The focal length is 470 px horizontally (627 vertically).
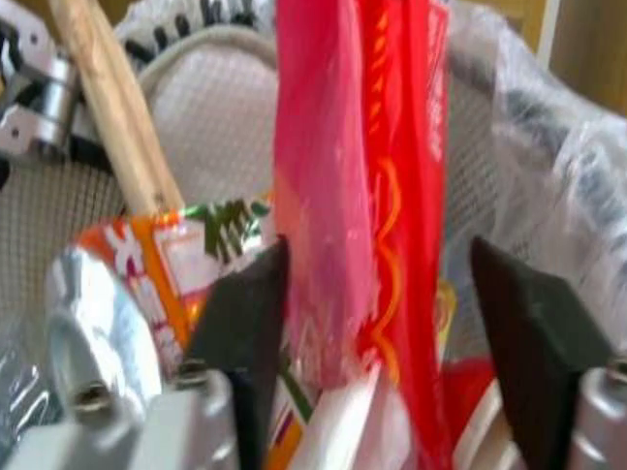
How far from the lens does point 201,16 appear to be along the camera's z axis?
0.186 m

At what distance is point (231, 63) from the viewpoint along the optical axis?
0.557 ft

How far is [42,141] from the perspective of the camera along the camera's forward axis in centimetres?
15.4

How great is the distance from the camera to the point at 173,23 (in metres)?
0.182

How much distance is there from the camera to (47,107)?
15.5 centimetres
